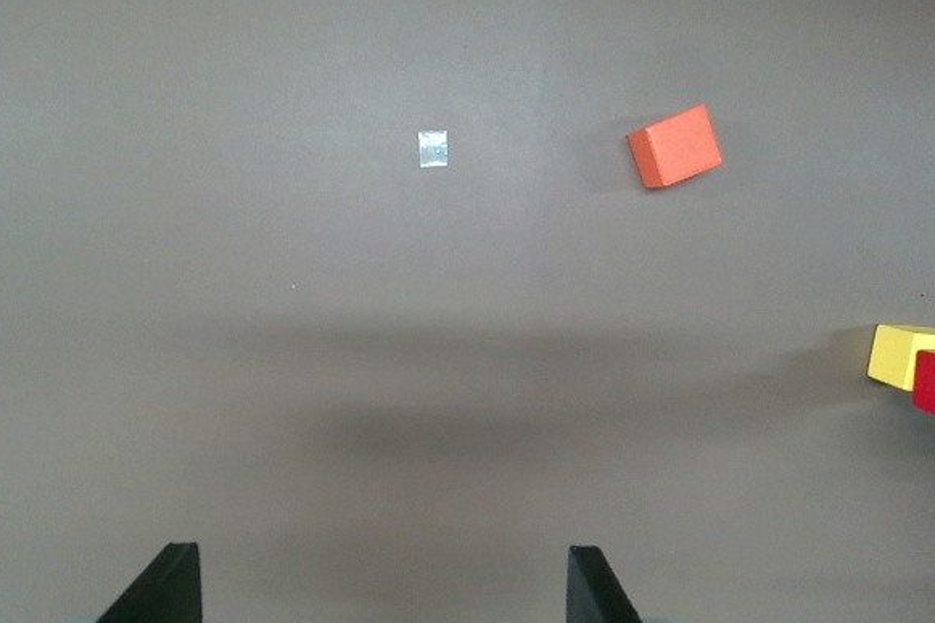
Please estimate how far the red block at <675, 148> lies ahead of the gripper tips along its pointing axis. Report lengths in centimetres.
The gripper's remaining advance to be level with the red block at <675, 148> is 34.6 cm.

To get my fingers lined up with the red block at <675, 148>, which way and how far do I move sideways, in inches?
Laterally, the red block at <675, 148> lies away from the gripper tips by 8.2 in to the right.

